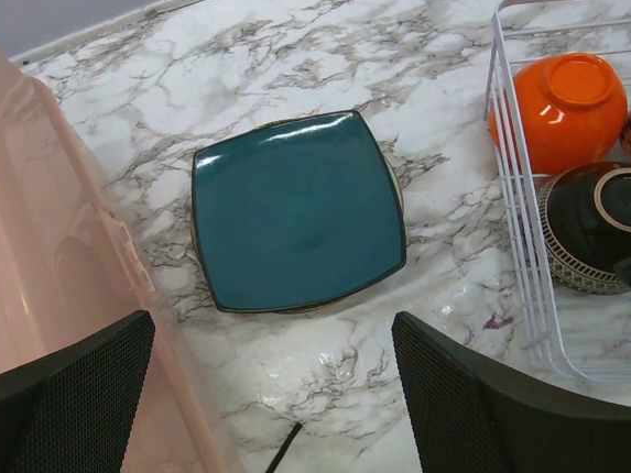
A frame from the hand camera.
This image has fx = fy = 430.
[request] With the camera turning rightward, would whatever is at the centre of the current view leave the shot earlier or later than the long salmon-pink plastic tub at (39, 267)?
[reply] later
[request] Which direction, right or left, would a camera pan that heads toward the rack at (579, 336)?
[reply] right
